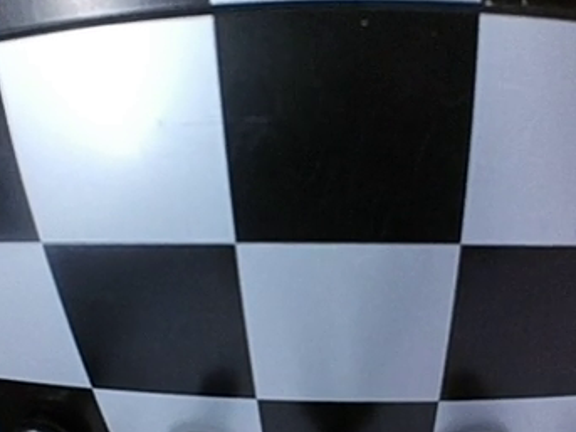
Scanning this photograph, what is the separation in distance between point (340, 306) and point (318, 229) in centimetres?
1.3

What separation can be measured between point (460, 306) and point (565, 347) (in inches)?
0.81

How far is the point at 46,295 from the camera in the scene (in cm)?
8.8

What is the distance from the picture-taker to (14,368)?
0.10m

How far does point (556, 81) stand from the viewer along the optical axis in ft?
0.21

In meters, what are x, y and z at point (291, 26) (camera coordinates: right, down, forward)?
(0.000, -0.022, 0.064)

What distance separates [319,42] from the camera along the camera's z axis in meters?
0.07

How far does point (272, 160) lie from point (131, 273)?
0.03 m

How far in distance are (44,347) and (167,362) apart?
24mm

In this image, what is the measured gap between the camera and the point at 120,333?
90 mm

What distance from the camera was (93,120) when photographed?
2.85 inches

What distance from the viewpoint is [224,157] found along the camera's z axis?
73 mm

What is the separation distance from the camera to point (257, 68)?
67 mm

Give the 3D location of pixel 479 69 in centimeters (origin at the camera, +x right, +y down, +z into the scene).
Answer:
(2.3, -1.8, 6.4)

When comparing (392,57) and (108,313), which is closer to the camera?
(392,57)

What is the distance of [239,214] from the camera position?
7.7cm

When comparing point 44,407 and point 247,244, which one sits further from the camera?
point 44,407

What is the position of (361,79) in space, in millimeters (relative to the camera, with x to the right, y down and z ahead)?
(9, -16, 67)

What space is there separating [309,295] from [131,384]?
0.04 meters

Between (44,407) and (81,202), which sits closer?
(81,202)
